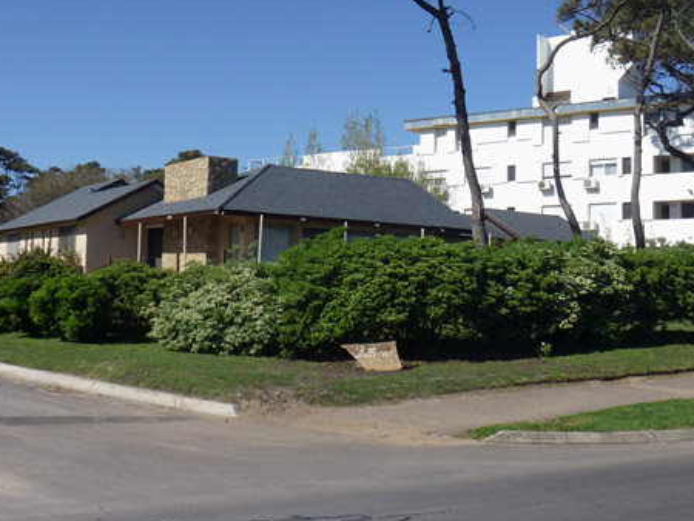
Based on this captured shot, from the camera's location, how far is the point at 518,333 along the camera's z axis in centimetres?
1797

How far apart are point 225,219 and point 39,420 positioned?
19135 millimetres

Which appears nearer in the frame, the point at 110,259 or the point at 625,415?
the point at 625,415

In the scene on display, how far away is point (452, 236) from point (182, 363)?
19.8 m

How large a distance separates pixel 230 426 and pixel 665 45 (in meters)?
30.4

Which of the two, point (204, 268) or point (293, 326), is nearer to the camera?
point (293, 326)

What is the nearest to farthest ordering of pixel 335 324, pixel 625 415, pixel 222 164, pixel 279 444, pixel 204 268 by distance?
1. pixel 279 444
2. pixel 625 415
3. pixel 335 324
4. pixel 204 268
5. pixel 222 164

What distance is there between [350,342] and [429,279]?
193 centimetres

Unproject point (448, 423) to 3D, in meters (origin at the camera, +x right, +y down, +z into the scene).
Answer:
(1.44, 2.33, 12.44)

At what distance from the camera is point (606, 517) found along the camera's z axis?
7342 mm

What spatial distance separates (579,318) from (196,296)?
826cm

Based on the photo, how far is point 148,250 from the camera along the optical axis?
35103 millimetres

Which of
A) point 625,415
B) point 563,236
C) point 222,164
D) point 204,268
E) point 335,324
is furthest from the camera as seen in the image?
point 563,236

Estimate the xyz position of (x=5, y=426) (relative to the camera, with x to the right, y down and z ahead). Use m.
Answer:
(-4.46, 2.17, 11.13)

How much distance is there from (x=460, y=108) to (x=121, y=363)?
11.9 metres

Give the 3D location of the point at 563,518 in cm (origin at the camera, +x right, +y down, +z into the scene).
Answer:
(180, 215, 727)

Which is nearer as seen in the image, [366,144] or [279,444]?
[279,444]

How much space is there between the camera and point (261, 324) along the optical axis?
1723cm

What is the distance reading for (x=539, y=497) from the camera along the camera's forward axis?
811 centimetres

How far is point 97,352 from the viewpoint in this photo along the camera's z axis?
17.9 m

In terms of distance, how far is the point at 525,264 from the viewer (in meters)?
17.7

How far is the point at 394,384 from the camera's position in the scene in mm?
14456

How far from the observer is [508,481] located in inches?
351
